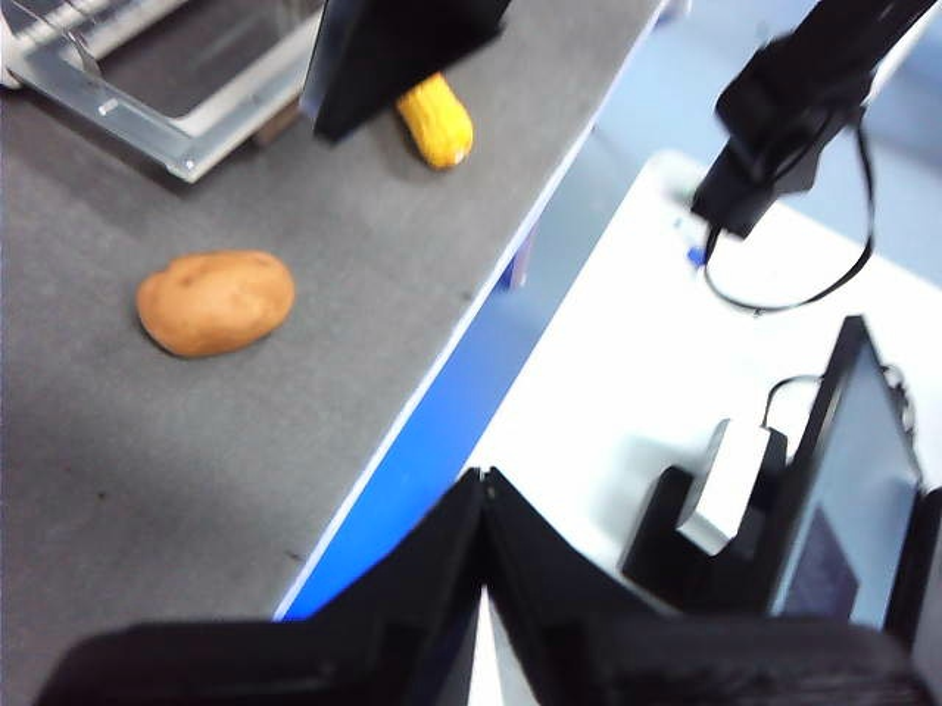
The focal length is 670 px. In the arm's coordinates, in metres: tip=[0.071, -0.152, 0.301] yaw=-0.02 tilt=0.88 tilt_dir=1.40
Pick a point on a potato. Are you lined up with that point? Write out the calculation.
Potato: at (215, 302)
Spot straight below the gripper: (392, 662)
Error right in the picture ≈ -0.125 m
Error up in the picture ≈ 0.200 m
Picture right, in the arm's axes = (cos(yaw), sin(yaw)) = (cos(-0.02), sin(-0.02)) = (1.000, -0.020)
Picture up, in the arm's axes = (-sin(yaw), cos(yaw)) = (0.020, 1.000)
Move = error right × picture right + error up × picture up = -0.125 × (1.000, -0.020) + 0.200 × (0.020, 1.000) = (-0.121, 0.203) m
Goal = tip + move = (0.071, -0.152) + (-0.121, 0.203) = (-0.050, 0.051) m
Distance to move = √((-0.121)² + 0.203²) = 0.236 m
Lined up (within 0.02 m)? 0.236 ≥ 0.02, so no
